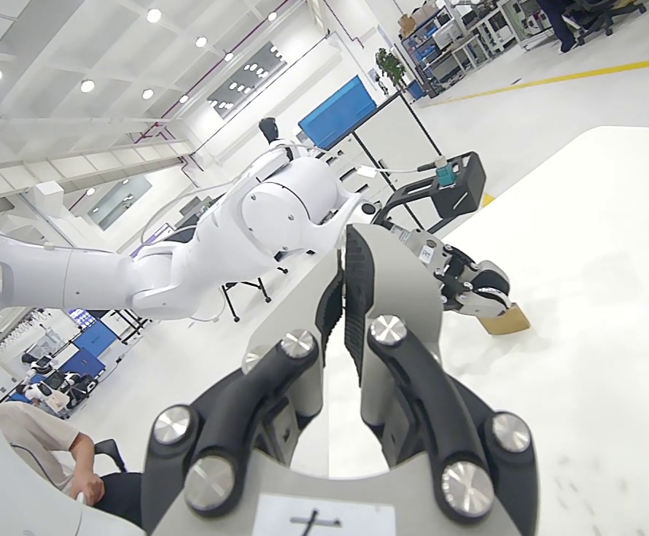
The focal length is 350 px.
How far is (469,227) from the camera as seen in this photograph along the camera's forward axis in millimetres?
594

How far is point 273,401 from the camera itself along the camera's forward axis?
0.260ft

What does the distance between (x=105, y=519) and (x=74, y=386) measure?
4.836 meters

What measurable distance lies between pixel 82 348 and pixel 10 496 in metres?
4.864

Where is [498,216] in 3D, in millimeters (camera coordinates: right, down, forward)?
(278, -84, 556)

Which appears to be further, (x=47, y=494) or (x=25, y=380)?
(x=25, y=380)

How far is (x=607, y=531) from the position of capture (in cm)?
20.4

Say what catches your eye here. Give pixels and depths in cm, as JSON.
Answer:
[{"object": "brass lock", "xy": [504, 319], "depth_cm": 36.6}]

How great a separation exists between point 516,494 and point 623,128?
0.616 metres

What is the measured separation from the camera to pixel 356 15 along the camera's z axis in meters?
4.923

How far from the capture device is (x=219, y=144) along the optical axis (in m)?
4.959

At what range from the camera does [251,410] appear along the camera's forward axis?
75 mm

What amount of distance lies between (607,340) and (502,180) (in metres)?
2.127

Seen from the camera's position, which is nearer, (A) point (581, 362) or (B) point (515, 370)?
(A) point (581, 362)

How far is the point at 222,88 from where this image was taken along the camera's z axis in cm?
519.1

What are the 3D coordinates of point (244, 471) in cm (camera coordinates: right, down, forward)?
(-1.4, 3.6, 6.3)

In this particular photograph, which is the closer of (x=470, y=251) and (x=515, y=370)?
(x=515, y=370)

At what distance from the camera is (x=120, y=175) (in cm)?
500.9
